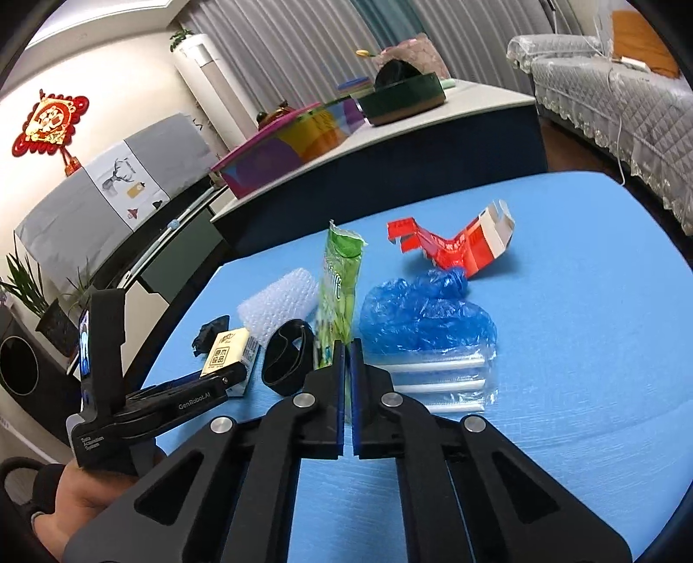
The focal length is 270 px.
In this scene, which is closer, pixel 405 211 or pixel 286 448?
pixel 286 448

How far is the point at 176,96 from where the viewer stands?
1372 mm

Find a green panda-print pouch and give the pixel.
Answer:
[338,281]

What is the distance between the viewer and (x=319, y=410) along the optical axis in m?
0.08

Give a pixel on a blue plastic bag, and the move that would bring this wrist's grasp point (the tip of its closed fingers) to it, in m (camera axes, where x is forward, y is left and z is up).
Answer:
(425, 312), offset (0.039, -0.050, 0.018)

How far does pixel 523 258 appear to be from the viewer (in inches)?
7.39

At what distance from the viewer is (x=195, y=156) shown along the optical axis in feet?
4.58

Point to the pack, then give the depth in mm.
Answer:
[225,351], 244 mm

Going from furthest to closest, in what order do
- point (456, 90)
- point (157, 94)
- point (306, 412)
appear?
point (157, 94), point (456, 90), point (306, 412)

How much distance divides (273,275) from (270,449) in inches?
13.28

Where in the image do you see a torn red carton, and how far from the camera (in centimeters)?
[455, 247], 23.3 centimeters

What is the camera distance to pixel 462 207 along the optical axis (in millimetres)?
279

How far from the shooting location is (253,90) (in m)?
1.79

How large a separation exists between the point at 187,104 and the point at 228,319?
2152mm

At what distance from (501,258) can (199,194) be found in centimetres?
173.9

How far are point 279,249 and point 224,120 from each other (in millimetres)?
1849

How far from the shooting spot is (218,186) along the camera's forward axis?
1524 millimetres

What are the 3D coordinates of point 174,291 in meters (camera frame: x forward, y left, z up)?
(1.141, 0.867, -0.035)

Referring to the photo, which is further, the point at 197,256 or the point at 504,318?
the point at 197,256

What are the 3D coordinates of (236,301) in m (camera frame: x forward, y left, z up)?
(0.379, 0.167, -0.026)

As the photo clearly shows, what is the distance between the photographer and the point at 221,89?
56.88 inches
